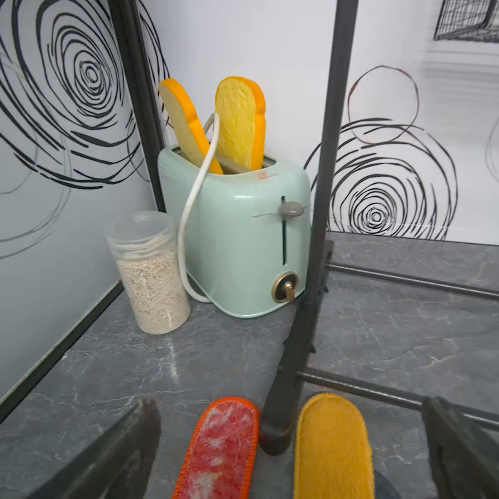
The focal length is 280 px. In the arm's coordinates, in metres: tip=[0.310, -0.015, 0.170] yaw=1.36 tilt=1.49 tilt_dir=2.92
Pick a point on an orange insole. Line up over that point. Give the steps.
Orange insole: pixel (332, 449)
Going straight down, the gripper lands: below the picture
Gap right in the picture ≈ 0.043 m
Gap up in the picture ≈ 0.061 m
Picture right, in the arm's axes = (cos(yaw), sin(yaw)) = (cos(1.36), sin(1.36)) = (0.209, 0.978)
Picture up, in the arm's axes = (-sin(yaw), cos(yaw)) = (-0.978, 0.209)
Move = gap right × picture right + gap up × picture up = 0.043 × (0.209, 0.978) + 0.061 × (-0.978, 0.209) = (-0.051, 0.055) m
Target = tip + move = (0.310, -0.015) + (-0.051, 0.055) = (0.259, 0.040) m
Distance to move = √((-0.051)² + 0.055²) = 0.075 m
Already lined up (within 0.02 m)? 0.075 ≥ 0.02, so no
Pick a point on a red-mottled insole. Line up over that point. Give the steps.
Red-mottled insole: pixel (222, 449)
Going straight down, the gripper lands: below the picture
Gap right in the picture ≈ -0.048 m
Gap up in the picture ≈ 0.062 m
Picture right, in the arm's axes = (cos(yaw), sin(yaw)) = (cos(1.36), sin(1.36)) = (0.209, 0.978)
Picture up, in the arm's axes = (-sin(yaw), cos(yaw)) = (-0.978, 0.209)
Move = gap right × picture right + gap up × picture up = -0.048 × (0.209, 0.978) + 0.062 × (-0.978, 0.209) = (-0.071, -0.034) m
Target = tip + move = (0.310, -0.015) + (-0.071, -0.034) = (0.239, -0.049) m
Distance to move = √((-0.071)² + (-0.034)²) = 0.079 m
Already lined up (within 0.02 m)? 0.079 ≥ 0.02, so no
